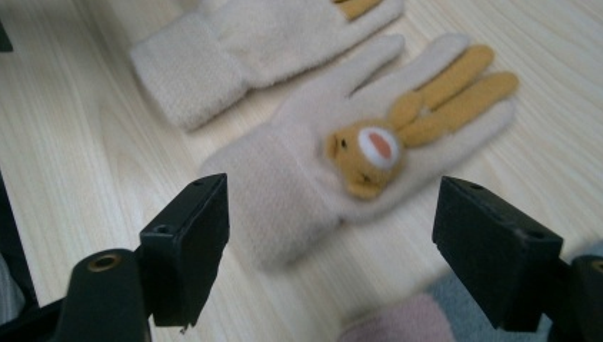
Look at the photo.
Input: Now determine: pixel x=250, y=120 or pixel x=325, y=189, which is farther from the camera? Answer in a sentence.
Output: I think pixel x=250, y=120.
Input: Now determine: pixel x=413, y=32 or pixel x=412, y=156, which is farther from the camera? Answer in a sentence.
Output: I think pixel x=413, y=32.
Input: Now determine: pixel x=222, y=37 or pixel x=422, y=325, which is farther from the camera? Answer in a sentence.
Output: I think pixel x=222, y=37.
Input: How far is pixel x=250, y=120 away from pixel x=413, y=32? Tell me briefly.
Output: 13.5 cm
